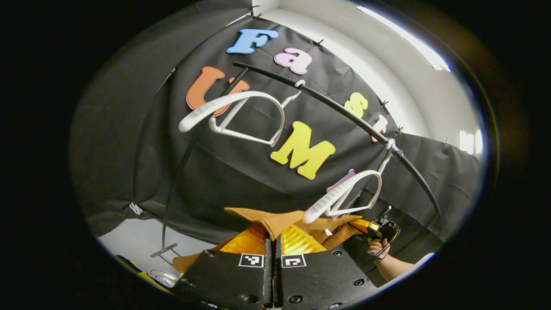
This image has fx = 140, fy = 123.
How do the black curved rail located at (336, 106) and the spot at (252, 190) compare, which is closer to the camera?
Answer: The black curved rail located at (336, 106)
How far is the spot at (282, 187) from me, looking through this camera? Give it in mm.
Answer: 761mm
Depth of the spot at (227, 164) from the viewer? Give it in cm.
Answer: 66.1cm
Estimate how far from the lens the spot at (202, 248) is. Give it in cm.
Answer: 74.8cm
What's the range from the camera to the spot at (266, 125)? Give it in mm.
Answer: 645mm
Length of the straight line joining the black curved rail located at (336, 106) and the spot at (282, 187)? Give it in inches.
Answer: 24.5in
